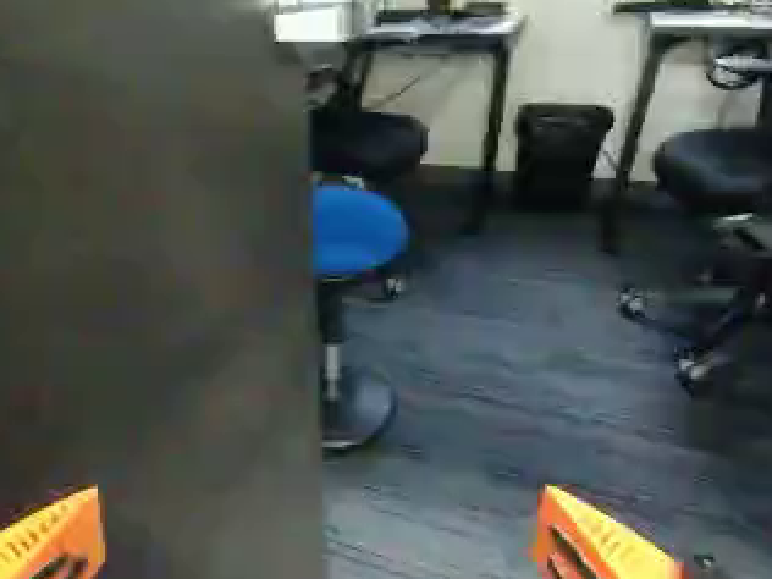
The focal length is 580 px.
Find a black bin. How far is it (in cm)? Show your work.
Position in the image: (560, 157)
Edges: (563, 103), (563, 211)
Apparent size = 211 - 103 = 108 px
True size ~ 44.6 cm
Depth = focal length * true size / apparent size = 580 * 44.6 / 108 = 239.5 cm
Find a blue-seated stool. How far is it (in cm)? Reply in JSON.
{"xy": [353, 233], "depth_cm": 118.5}
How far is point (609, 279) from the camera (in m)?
2.08
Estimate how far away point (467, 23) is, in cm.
222.6
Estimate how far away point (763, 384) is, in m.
1.57
